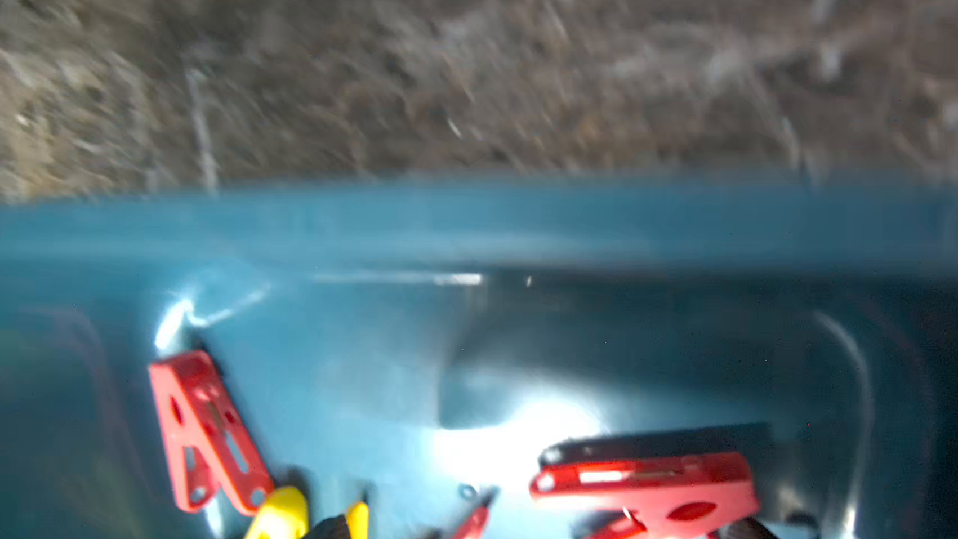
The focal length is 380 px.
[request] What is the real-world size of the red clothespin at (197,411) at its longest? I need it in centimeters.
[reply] Taking its longest dimension, the red clothespin at (197,411) measures about 4.4cm.
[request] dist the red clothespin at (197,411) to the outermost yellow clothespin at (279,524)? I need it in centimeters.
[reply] Between the red clothespin at (197,411) and the outermost yellow clothespin at (279,524), the distance is 4.4cm.
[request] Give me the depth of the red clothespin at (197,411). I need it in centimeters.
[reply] The depth of the red clothespin at (197,411) is 12.4cm.
